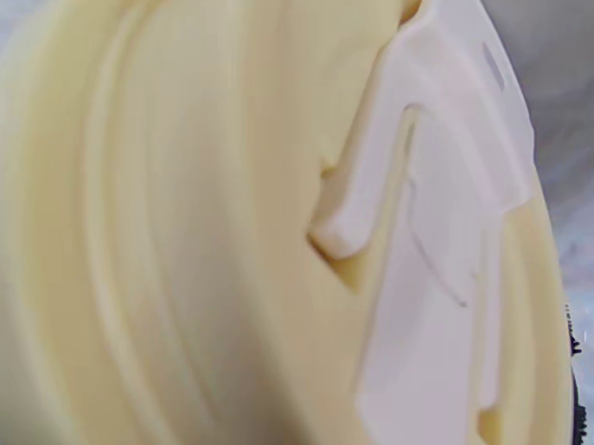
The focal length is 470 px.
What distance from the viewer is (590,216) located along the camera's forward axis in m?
0.13

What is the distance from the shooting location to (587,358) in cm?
20.9

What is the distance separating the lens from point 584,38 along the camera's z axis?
0.09 m

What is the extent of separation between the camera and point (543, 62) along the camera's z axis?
0.305 ft
